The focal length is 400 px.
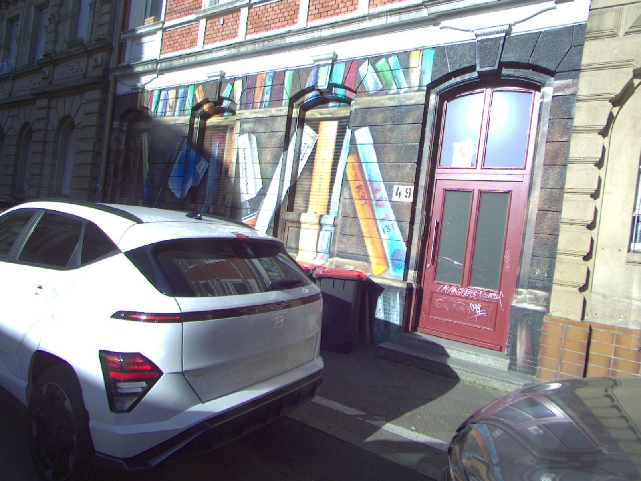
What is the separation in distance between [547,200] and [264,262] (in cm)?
366

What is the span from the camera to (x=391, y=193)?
5.73 metres

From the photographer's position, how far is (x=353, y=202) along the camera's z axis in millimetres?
6086

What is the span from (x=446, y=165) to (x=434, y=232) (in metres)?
0.96

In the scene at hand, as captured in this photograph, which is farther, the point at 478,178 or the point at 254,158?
the point at 254,158

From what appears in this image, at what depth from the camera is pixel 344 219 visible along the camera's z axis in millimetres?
6105

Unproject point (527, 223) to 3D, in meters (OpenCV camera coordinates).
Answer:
(2.59, -0.21, 4.86)

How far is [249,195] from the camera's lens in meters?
7.31

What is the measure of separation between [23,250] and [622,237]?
562 cm

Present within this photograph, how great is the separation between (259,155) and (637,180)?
5.56 m

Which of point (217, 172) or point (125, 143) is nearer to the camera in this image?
point (217, 172)

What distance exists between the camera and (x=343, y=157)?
6561 mm

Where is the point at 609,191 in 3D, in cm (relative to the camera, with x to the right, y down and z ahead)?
(325, -53, 434)

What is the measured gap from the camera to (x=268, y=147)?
23.4 feet

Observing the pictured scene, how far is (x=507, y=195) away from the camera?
17.2ft

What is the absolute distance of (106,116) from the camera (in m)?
9.93

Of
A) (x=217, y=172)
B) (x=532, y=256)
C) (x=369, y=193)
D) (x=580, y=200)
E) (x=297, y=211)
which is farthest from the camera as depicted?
(x=217, y=172)

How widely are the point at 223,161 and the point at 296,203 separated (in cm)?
212

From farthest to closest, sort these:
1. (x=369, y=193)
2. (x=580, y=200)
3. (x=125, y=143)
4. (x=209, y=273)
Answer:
(x=125, y=143) > (x=369, y=193) > (x=580, y=200) > (x=209, y=273)

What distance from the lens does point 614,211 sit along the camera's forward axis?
4316 millimetres

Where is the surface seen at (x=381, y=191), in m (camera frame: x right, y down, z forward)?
(0.91, -0.69, 5.82)

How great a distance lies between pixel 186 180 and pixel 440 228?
215 inches

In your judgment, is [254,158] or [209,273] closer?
[209,273]
